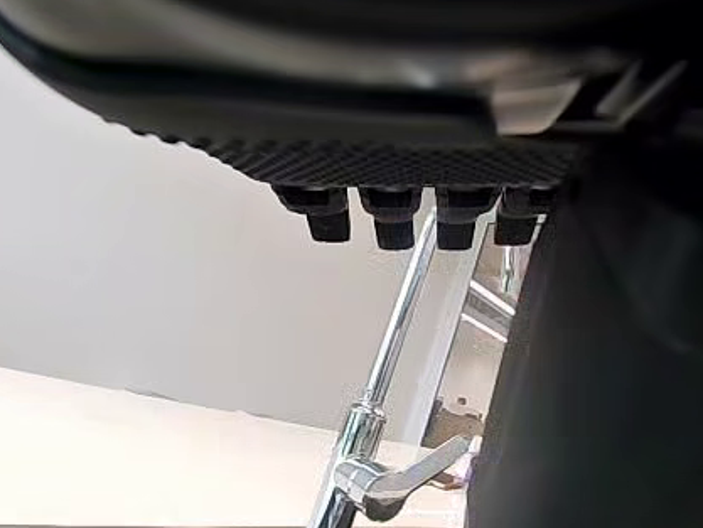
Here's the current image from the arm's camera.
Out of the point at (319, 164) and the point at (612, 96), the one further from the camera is the point at (319, 164).
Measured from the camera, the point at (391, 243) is 151 mm away.
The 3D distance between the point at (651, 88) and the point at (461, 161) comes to 23 mm.
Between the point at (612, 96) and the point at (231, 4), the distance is 36 mm.
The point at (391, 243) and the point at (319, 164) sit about 79 mm from each other.
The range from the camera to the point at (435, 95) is 53 mm.
